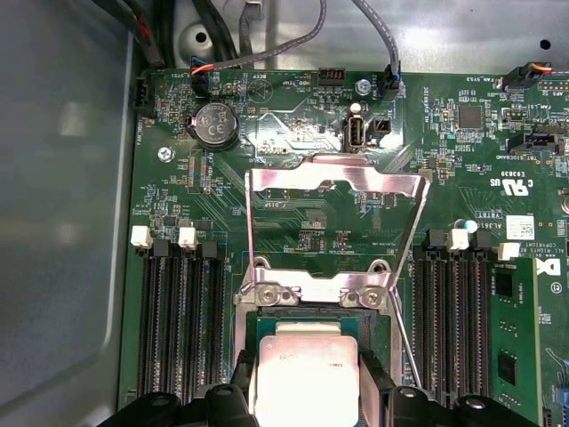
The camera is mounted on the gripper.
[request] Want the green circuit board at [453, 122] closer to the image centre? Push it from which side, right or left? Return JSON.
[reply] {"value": "right"}
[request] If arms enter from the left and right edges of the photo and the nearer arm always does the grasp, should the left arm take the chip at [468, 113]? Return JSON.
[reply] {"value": "no"}
